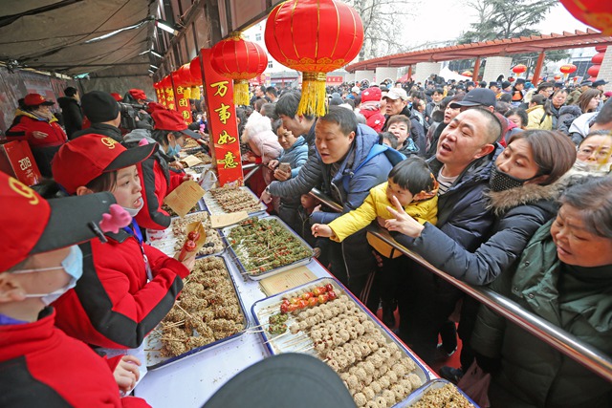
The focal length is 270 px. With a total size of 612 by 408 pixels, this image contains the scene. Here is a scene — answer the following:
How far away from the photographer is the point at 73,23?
5484mm

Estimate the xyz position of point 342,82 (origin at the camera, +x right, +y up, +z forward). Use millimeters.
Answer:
(5295, 17468, 39375)

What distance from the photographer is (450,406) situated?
5.25 ft

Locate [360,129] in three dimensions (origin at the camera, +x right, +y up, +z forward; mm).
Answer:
(539, 744, 2732)

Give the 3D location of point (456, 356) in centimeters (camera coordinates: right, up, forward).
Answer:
(184, -186, 334)

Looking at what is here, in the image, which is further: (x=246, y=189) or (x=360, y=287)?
(x=246, y=189)

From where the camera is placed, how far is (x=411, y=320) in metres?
2.92

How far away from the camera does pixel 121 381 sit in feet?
4.39

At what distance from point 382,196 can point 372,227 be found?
30 cm

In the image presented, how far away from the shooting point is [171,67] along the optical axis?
38.3ft

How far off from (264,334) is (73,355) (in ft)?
4.10

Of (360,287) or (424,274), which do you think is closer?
(424,274)

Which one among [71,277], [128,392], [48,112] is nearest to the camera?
[71,277]

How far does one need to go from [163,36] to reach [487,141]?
13498mm

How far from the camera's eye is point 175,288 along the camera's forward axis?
5.93 feet

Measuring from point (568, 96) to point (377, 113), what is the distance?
941 cm

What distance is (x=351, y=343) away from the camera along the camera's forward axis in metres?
2.05

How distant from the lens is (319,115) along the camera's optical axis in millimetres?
2746

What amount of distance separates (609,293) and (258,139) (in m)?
4.78

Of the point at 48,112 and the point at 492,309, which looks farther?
the point at 48,112

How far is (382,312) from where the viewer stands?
387 cm

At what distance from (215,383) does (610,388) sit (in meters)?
2.43

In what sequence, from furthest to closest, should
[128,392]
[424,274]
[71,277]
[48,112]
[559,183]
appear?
[48,112] > [424,274] > [559,183] > [128,392] > [71,277]
